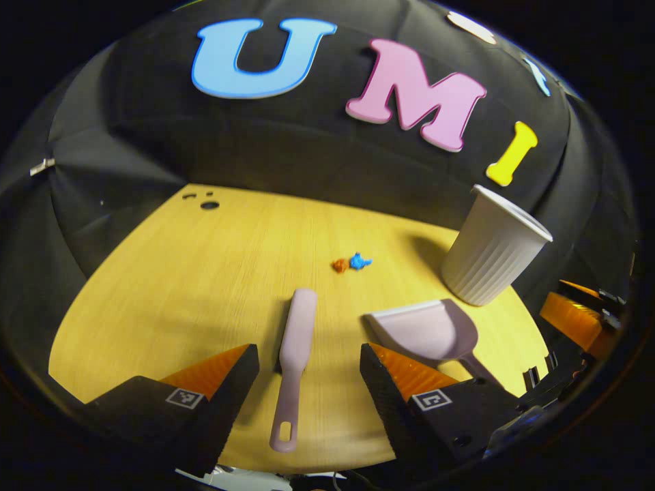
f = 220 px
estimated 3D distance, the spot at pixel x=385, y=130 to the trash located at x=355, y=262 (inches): 15.4
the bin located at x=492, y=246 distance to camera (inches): 13.5
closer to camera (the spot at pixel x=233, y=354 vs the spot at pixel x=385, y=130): spot at pixel x=233, y=354
